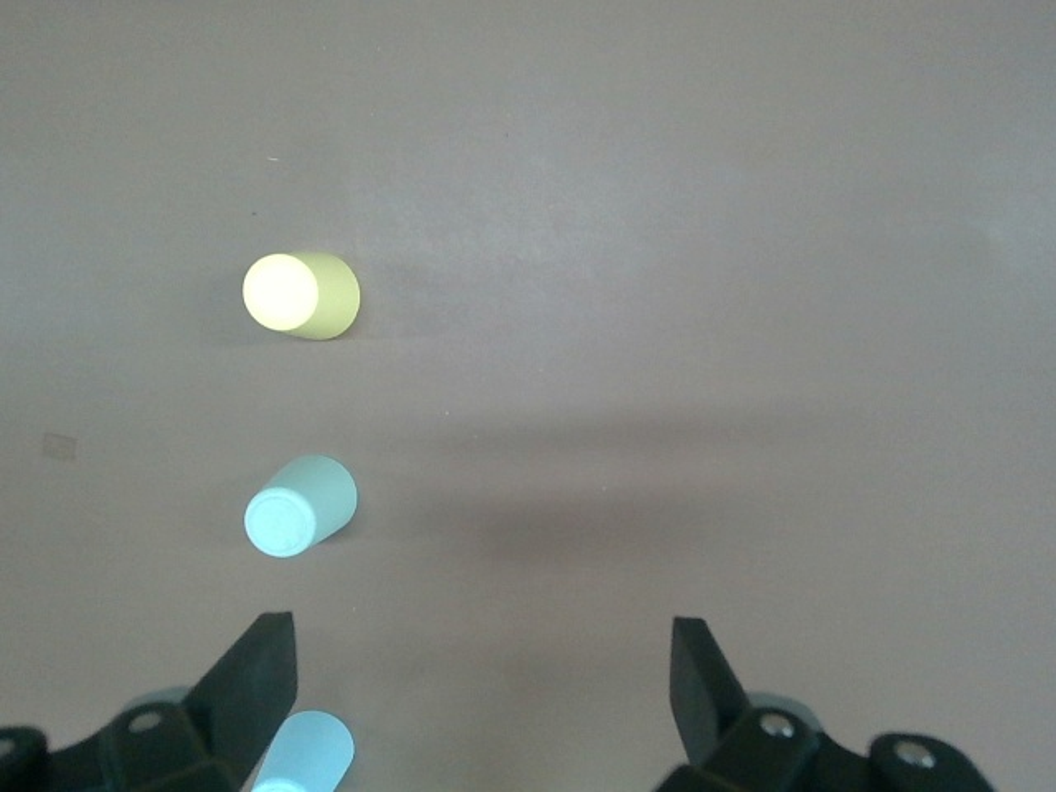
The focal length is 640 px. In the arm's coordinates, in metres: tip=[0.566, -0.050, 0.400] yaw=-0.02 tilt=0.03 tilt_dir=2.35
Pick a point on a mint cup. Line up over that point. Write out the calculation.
Mint cup: at (309, 499)
Going straight down, the gripper lands at: (525, 422)
Gap right in the image ~ -0.167 m
Gap up in the image ~ -0.048 m
Image right, in the arm's axes = (cos(yaw), sin(yaw)) = (cos(-0.02), sin(-0.02)) = (1.000, -0.020)
Image up, in the arm's axes = (-sin(yaw), cos(yaw)) = (0.020, 1.000)
Move = gap right * image right + gap up * image up = -0.167 * (1.000, -0.020) + (-0.048) * (0.020, 1.000) = (-0.168, -0.045) m
Goal = tip + move = (0.566, -0.050) + (-0.168, -0.045) = (0.398, -0.095) m
Length of the move = sqrt((-0.168)**2 + (-0.045)**2) = 0.174 m
Lined up before moving (within 0.02 m)? 0.174 >= 0.02, so no
